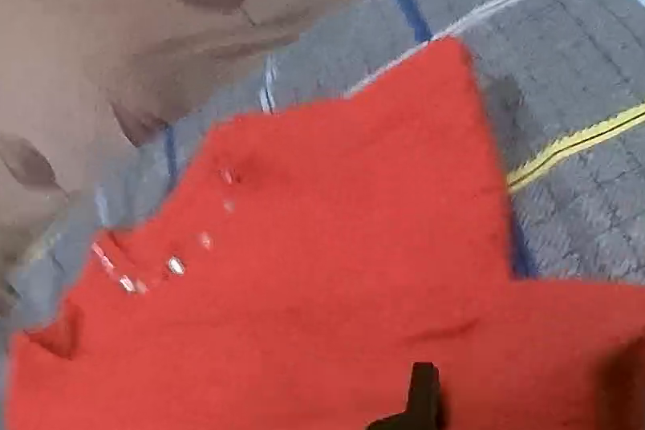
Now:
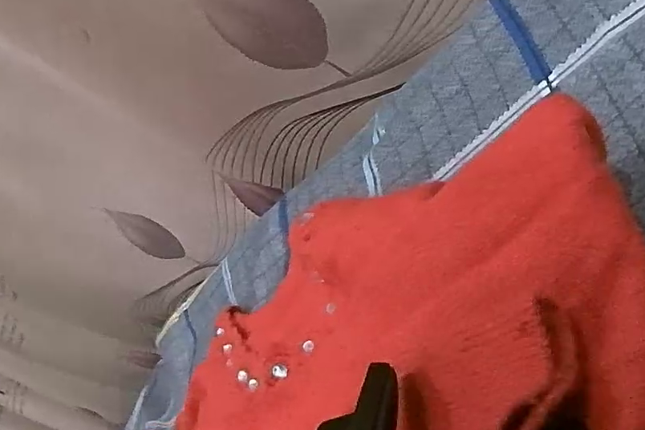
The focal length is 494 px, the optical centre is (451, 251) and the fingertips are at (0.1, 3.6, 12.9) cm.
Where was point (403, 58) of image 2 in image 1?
[299, 18]
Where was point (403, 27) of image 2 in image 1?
out of view
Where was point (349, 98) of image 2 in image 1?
[248, 44]
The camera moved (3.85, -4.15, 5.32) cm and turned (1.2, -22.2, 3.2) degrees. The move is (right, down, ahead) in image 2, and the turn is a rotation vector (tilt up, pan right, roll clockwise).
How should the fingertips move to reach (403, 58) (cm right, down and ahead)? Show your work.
Same point in image 1: (299, 18)
Lens distortion: too large to triangulate
Depth ≈ 26.9 cm
Right of the camera ≈ -2.8 cm
Down from the camera ≈ -11.2 cm
From the fingertips = (right, down, depth) - fingertips = (-2.8, -11.2, 26.9) - (0.1, 3.6, 12.9) = (-2.9, -14.8, 14.0) cm
Would the fingertips close on that exact spot? no
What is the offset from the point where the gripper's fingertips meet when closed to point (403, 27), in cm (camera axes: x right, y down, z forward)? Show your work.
Same point in image 1: out of view, so can't triangulate
Depth ≈ 25.4 cm
Right of the camera ≈ -2.7 cm
Down from the camera ≈ -12.5 cm
From the fingertips = (right, down, depth) - fingertips = (-2.7, -12.5, 25.4) - (0.1, 3.6, 12.9) = (-2.8, -16.1, 12.5) cm
Would the fingertips close on that exact spot? no
